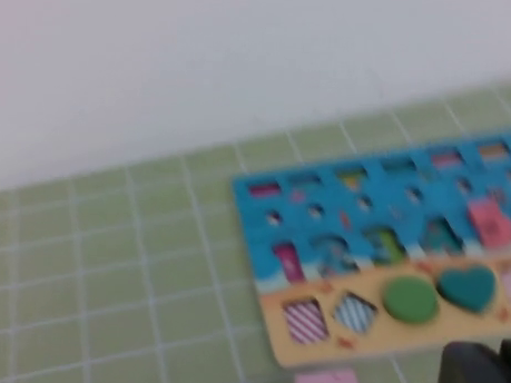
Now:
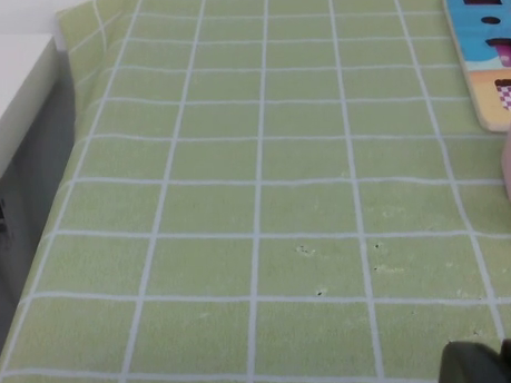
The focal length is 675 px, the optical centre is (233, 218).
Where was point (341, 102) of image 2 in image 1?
[156, 351]
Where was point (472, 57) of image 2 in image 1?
[261, 273]
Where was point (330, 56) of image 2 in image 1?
[140, 285]
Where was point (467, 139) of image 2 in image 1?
out of view
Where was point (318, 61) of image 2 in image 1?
[131, 295]
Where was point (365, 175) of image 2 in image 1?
out of view
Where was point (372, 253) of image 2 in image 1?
out of view
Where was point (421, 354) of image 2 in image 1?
out of view
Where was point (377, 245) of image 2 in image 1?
out of view
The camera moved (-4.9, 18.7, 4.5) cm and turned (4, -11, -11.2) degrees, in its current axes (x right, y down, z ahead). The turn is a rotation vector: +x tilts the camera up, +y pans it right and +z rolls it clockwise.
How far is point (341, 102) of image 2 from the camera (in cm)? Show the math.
Same point in image 1: (156, 351)
Lens distortion: small
Corrected for the turn = (156, 351) rotated by (-4, 11, 11.2) degrees = (256, 394)
Parallax in y = 394 - 102 = 292 px
Pixels from centre = 394 - 218 = 176 px
Depth = (focal length × move down - pixels from centre × move ahead) / parallax = (675 × 18.7 - 176 × 4.5) / 292 = (12622.5 - 792) / 292 = 11830.5 / 292 = 40.5 cm
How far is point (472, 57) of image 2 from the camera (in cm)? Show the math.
Same point in image 1: (261, 273)
Lens distortion: small
Corrected for the turn = (261, 273) rotated by (-4, 11, 11.2) degrees = (377, 340)
Parallax in y = 340 - 57 = 283 px
Pixels from centre = 340 - 218 = 122 px
Depth = (focal length × move down - pixels from centre × move ahead) / parallax = (675 × 18.7 - 122 × 4.5) / 283 = (12622.5 - 549) / 283 = 12073.5 / 283 = 42.7 cm
